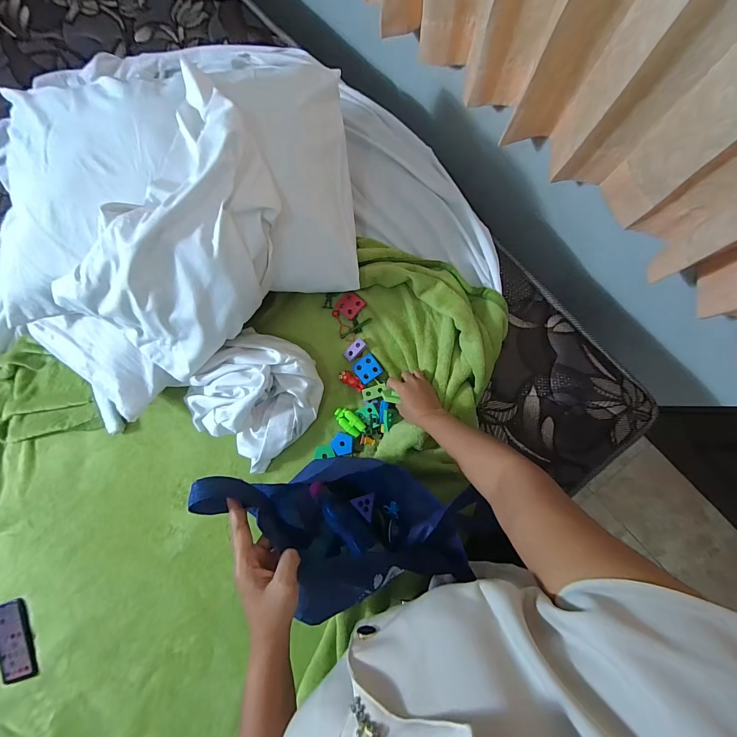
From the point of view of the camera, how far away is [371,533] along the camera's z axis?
63.7 centimetres

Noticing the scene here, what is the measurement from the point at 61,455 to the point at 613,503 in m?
1.663

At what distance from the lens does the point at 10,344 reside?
832 millimetres

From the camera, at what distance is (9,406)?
82.2cm

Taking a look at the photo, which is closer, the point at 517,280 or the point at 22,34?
the point at 517,280

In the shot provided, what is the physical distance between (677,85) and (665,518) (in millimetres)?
1299

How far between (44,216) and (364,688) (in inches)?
30.49

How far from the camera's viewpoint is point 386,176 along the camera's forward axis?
0.810 m

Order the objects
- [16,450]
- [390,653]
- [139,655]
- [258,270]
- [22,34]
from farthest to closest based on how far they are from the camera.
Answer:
1. [22,34]
2. [16,450]
3. [139,655]
4. [258,270]
5. [390,653]

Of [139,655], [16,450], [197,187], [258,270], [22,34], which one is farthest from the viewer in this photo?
[22,34]

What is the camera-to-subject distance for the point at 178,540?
750mm

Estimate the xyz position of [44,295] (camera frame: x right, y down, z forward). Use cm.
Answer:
(-57.0, -12.9, 60.2)

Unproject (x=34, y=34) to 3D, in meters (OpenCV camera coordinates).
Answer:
(-0.939, -0.939, 0.963)

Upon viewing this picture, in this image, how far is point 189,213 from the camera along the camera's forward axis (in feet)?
1.675

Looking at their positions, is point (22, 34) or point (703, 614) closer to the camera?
point (703, 614)

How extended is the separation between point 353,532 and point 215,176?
648mm

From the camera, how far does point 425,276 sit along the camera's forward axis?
719 mm

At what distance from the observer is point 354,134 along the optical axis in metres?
0.829

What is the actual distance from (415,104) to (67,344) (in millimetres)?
1050

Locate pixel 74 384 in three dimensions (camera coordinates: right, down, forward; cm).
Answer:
(-70.3, 3.8, 81.9)

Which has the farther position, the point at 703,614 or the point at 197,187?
the point at 197,187

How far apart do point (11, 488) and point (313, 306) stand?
0.844 metres

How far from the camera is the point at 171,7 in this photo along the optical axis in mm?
931
